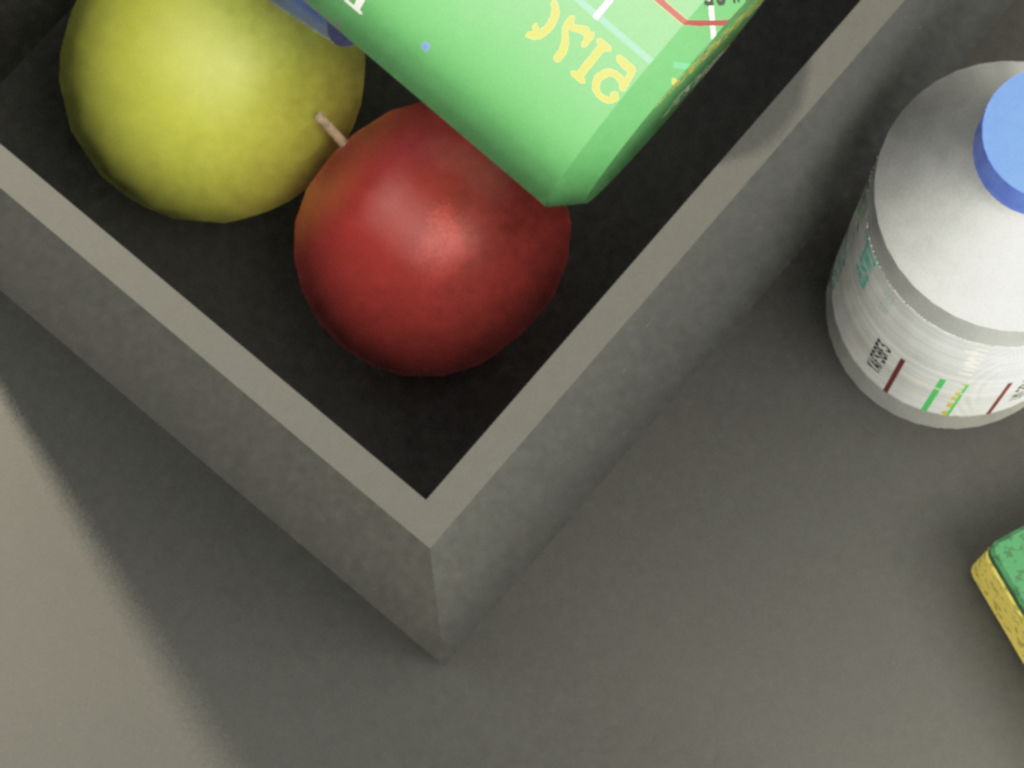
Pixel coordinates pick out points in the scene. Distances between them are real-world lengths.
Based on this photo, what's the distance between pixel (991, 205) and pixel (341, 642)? 21.2 centimetres
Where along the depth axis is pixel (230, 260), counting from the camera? 77.2 centimetres
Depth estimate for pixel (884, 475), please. 76.2 centimetres
